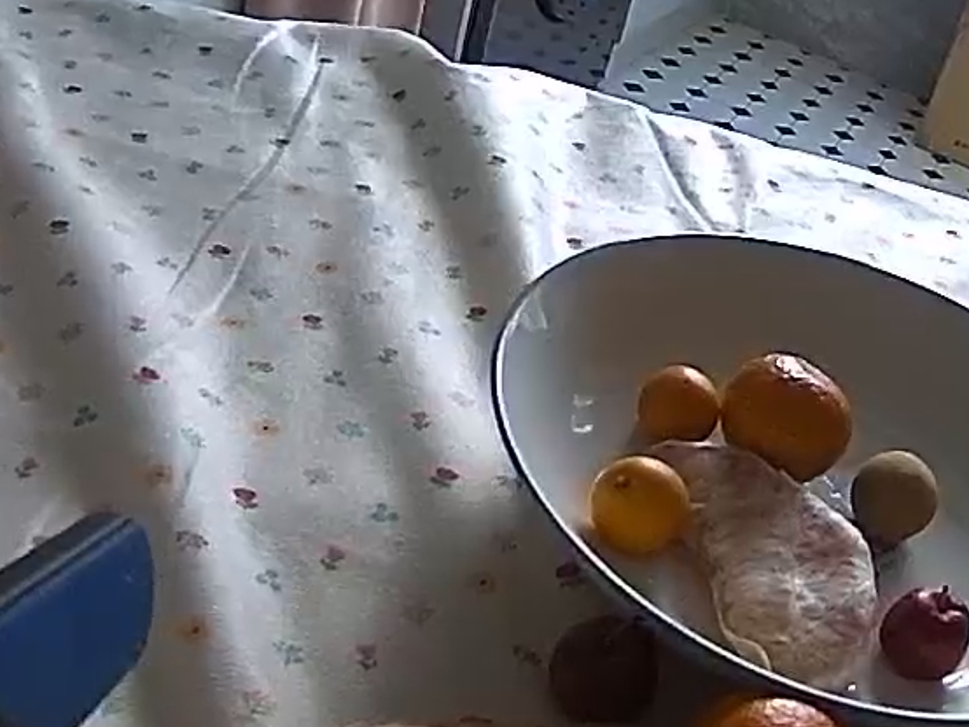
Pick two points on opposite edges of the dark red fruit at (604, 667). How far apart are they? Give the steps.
Real span ≈ 2.5 cm
Edges: (550, 667), (658, 667)
Span in the image = 658 - 550 = 108 px
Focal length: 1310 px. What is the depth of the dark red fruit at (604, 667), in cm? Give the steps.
Distance = focal length × real span / span in the image = 1310 × 2.5 / 108 = 30.3 cm
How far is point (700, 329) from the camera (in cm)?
41.6
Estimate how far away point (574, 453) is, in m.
0.356
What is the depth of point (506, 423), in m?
0.319
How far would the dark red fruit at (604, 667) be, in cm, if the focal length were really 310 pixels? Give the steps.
Distance = focal length × real span / span in the image = 310 × 2.5 / 108 = 7.2 cm
